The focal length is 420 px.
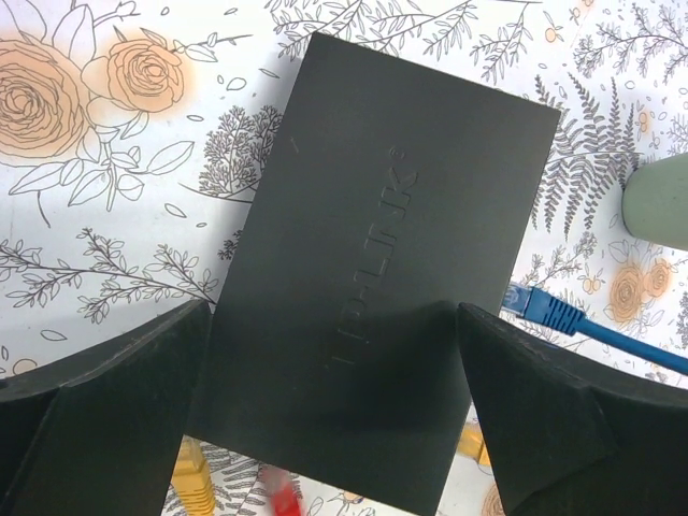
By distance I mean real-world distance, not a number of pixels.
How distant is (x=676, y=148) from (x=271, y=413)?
352mm

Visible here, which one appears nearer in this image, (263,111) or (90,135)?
(90,135)

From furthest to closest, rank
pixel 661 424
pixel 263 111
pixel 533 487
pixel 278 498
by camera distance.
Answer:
pixel 278 498 > pixel 263 111 > pixel 533 487 > pixel 661 424

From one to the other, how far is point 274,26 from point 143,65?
5.6 cm

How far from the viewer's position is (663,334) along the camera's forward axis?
0.333 m

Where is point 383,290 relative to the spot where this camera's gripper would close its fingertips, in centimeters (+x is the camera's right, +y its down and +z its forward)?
(1.9, -0.7, 0.6)

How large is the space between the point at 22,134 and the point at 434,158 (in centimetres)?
14.4

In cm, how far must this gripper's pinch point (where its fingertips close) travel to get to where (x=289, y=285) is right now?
1.9

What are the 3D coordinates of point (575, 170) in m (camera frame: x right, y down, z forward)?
(0.153, -0.058, 0.266)

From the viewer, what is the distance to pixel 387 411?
154 mm

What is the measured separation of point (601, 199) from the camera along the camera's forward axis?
0.919 ft

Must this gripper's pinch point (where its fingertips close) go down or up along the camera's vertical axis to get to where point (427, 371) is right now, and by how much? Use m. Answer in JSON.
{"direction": "down", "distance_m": 0.022}

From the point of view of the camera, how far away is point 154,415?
107 mm

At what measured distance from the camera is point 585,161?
26.9 cm

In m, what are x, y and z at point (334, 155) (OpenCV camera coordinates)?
(0.000, -0.039, 0.156)

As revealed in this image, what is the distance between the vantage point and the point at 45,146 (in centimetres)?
14.4

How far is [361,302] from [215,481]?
10.6 centimetres

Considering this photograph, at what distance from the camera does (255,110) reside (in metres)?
0.174

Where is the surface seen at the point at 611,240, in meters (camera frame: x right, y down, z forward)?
(0.191, -0.015, 0.289)

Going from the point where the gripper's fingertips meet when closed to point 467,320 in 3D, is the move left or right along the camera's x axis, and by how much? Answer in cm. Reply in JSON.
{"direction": "right", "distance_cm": 4.5}

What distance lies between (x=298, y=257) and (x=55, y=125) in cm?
9.6

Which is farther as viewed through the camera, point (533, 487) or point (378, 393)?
point (378, 393)

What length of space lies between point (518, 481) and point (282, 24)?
0.598 feet

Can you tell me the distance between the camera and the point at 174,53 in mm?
159

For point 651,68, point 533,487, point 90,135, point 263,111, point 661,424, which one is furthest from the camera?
point 651,68

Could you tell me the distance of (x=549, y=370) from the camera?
87 mm

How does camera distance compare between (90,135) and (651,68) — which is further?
(651,68)
